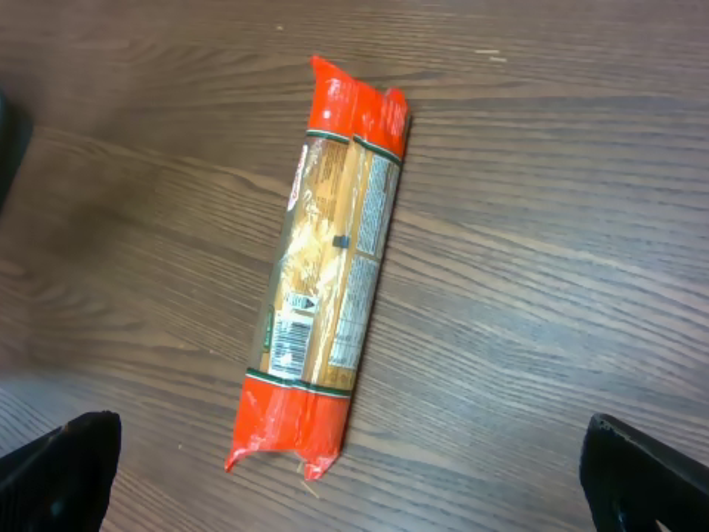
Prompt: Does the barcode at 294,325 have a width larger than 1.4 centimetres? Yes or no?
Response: Yes

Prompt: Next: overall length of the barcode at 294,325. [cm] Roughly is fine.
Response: 4 centimetres

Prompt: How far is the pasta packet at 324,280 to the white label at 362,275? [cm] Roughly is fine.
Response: 3 centimetres

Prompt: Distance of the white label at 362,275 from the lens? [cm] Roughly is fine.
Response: 35 centimetres

